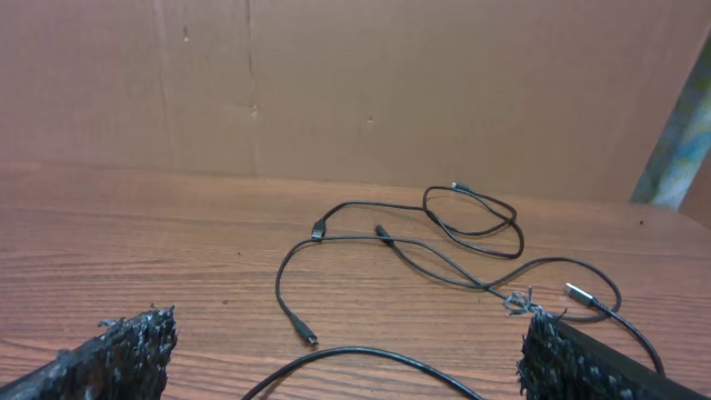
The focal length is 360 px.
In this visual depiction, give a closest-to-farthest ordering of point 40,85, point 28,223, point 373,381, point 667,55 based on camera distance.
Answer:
1. point 373,381
2. point 28,223
3. point 667,55
4. point 40,85

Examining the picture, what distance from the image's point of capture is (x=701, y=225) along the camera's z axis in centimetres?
57.3

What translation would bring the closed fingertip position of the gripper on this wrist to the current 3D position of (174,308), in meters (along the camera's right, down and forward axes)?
(-0.170, 0.071, 0.248)

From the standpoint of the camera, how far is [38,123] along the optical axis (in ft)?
2.018

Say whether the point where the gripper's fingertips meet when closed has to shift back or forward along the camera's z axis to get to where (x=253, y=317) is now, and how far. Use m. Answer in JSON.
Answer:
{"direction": "forward", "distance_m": 0.244}

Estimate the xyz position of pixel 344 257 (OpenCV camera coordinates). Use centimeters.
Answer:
(-0.9, 7.1, 43.6)

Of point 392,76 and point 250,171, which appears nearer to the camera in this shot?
point 392,76

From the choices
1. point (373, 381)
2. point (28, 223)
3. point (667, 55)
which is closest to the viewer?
point (373, 381)

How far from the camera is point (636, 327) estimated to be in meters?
0.354

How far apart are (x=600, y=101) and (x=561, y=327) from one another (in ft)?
2.051

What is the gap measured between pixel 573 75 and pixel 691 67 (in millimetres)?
172

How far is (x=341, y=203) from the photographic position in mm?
558

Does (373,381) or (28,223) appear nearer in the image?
(373,381)

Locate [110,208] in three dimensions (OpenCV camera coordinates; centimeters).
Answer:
(-34.6, 1.4, 51.1)

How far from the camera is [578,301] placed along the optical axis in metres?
0.385

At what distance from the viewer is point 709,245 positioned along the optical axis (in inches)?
20.23

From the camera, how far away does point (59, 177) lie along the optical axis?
594 mm

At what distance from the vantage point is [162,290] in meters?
0.363

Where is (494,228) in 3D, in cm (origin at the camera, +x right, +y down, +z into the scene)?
(20.2, 4.3, 51.0)

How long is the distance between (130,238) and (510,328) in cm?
44.5

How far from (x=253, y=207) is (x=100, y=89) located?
13.08 inches

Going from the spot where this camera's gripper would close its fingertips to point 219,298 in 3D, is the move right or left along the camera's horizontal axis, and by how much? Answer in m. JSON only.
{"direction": "left", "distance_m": 0.133}

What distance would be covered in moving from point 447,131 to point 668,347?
389 millimetres

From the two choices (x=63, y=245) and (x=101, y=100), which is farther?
(x=101, y=100)

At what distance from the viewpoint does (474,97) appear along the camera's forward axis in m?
0.573

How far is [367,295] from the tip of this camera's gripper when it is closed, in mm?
290

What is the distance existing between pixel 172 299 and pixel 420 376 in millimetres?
245
